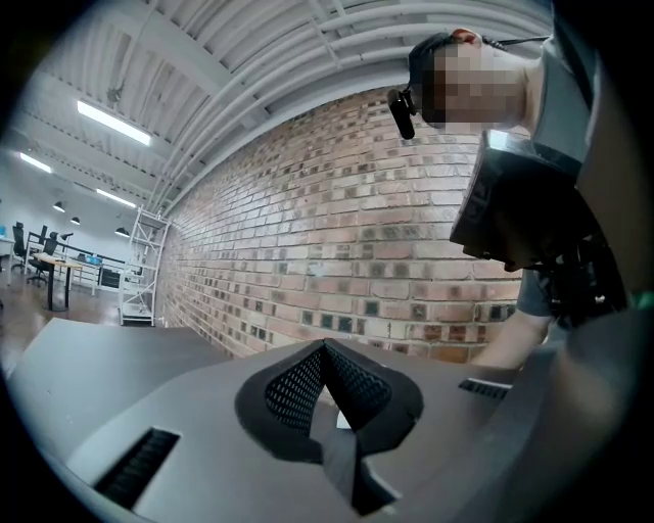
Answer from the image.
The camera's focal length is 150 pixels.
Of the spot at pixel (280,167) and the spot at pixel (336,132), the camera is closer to the spot at pixel (336,132).
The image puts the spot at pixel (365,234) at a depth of 51.3 centimetres.
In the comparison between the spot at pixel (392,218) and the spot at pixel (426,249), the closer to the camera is the spot at pixel (426,249).
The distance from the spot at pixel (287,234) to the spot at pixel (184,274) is 132.9 centimetres.
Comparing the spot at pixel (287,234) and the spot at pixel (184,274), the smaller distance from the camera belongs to the spot at pixel (287,234).
